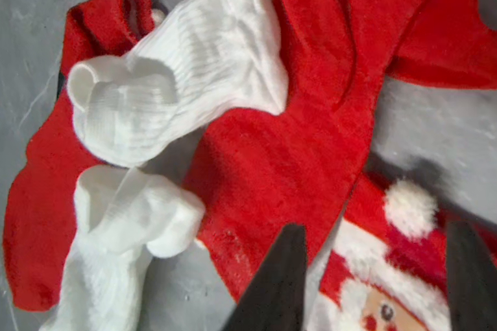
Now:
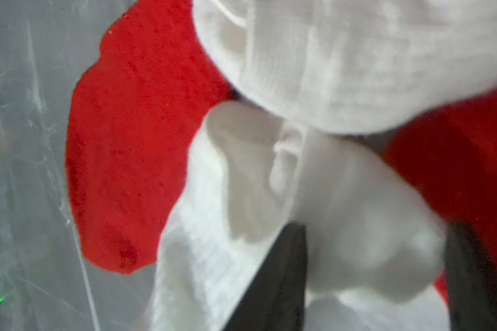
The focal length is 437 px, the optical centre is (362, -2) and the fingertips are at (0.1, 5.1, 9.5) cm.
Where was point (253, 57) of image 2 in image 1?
[88, 130]
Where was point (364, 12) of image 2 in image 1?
[144, 101]
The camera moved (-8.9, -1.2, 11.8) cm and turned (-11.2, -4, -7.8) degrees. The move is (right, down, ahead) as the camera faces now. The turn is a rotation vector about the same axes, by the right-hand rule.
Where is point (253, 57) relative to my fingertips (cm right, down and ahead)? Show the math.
Same point in image 1: (88, 130)
Lens distortion: small
Corrected for the turn = (88, 130) rotated by (11.2, 4, 7.8) degrees = (128, 5)
Parallax in x = 128 - 253 = -125 px
Pixels from centre = 128 - 362 = -234 px
Depth = (focal length * move right - pixels from centre * move ahead) / parallax = (437 * (-8.9) - (-234) * 11.8) / (-125) = (-3889.3 - (-2761.2)) / (-125) = -1128.1 / (-125) = 9.0 cm
Right of the camera = (x - centre x) * depth / focal length = (253 - 362) * 9.0 / 437 = -2.2 cm
Down from the camera = (y - centre y) * depth / focal length = (57 - (-2)) * 9.0 / 437 = 1.2 cm
Offset = (right, down, depth) - fingertips = (-2.2, 1.2, 9.0) - (0.1, 5.1, 9.5) = (-2.3, -3.9, -0.5) cm
If I closed now, would that point be between the fingertips? no
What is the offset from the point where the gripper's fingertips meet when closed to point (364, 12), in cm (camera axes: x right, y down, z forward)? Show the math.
Same point in image 1: (144, 101)
Lens distortion: small
Corrected for the turn = (144, 101) rotated by (11.2, 4, 7.8) degrees = (179, -15)
Parallax in x = 179 - 364 = -185 px
Pixels from centre = 179 - 362 = -183 px
Depth = (focal length * move right - pixels from centre * move ahead) / parallax = (437 * (-8.9) - (-183) * 11.8) / (-185) = (-3889.3 - (-2159.4)) / (-185) = -1729.9 / (-185) = 9.4 cm
Right of the camera = (x - centre x) * depth / focal length = (364 - 362) * 9.4 / 437 = 0.0 cm
Down from the camera = (y - centre y) * depth / focal length = (12 - (-2)) * 9.4 / 437 = 0.3 cm
Offset = (right, down, depth) - fingertips = (0.0, 0.3, 9.4) - (0.1, 5.1, 9.5) = (-0.1, -4.8, -0.1) cm
If I closed now, would that point be between the fingertips? no
